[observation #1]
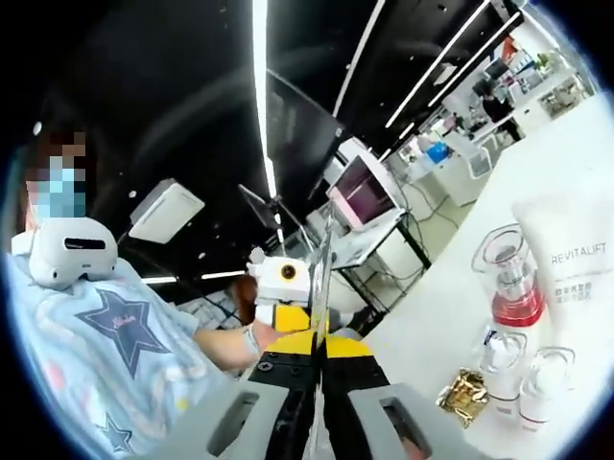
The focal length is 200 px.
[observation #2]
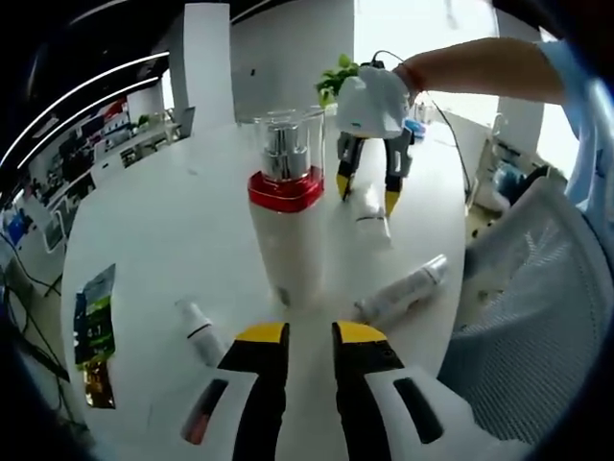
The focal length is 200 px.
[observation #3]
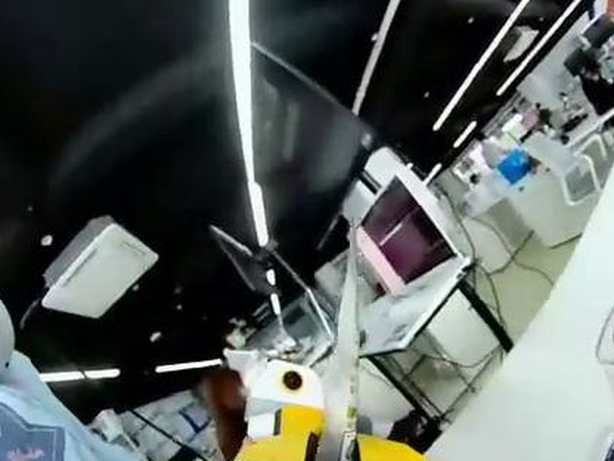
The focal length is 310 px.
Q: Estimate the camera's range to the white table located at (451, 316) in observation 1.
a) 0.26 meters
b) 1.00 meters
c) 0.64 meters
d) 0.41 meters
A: a) 0.26 meters
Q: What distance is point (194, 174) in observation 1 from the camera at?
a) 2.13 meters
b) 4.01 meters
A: a) 2.13 meters
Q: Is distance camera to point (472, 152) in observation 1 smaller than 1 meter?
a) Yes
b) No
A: b) No
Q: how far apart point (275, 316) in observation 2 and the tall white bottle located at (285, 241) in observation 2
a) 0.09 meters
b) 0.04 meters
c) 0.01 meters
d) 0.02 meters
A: a) 0.09 meters
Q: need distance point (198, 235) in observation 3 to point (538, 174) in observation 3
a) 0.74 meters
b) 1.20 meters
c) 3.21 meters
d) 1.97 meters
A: c) 3.21 meters
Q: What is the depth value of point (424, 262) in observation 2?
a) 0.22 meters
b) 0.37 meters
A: a) 0.22 meters
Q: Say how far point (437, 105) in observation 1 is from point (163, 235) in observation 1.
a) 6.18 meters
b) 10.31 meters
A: a) 6.18 meters
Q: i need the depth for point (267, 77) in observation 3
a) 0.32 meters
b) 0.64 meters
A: b) 0.64 meters
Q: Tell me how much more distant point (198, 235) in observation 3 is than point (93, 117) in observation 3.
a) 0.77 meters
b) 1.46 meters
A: b) 1.46 meters
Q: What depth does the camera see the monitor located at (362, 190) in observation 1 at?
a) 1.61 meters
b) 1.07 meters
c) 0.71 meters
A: c) 0.71 meters
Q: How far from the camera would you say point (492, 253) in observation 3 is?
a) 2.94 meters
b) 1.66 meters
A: a) 2.94 meters
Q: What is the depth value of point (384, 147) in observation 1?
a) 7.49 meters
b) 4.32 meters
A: b) 4.32 meters
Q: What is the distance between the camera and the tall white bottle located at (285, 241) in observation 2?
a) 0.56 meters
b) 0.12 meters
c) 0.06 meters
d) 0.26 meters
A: b) 0.12 meters
